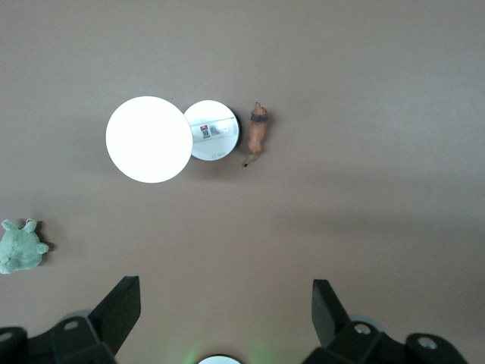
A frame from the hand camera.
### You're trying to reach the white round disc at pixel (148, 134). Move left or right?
Left.

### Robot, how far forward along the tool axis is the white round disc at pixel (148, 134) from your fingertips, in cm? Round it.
25 centimetres.

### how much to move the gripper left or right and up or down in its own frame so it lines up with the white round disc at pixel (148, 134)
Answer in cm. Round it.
Left: 12 centimetres, up: 11 centimetres.

